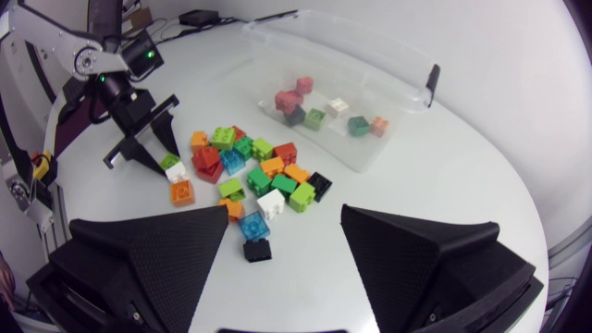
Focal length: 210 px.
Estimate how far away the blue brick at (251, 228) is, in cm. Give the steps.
Physical span ~ 3.1 cm
Endpoints: (242, 233), (264, 222)
Apparent span = sqrt((264 - 242)**2 + (233 - 222)**2) = 25 px
Distance = focal length * physical span / apparent span = 210 * 3.1 / 25 = 26.0 cm
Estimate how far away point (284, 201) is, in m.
0.30
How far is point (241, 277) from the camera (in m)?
0.23
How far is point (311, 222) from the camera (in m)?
0.28
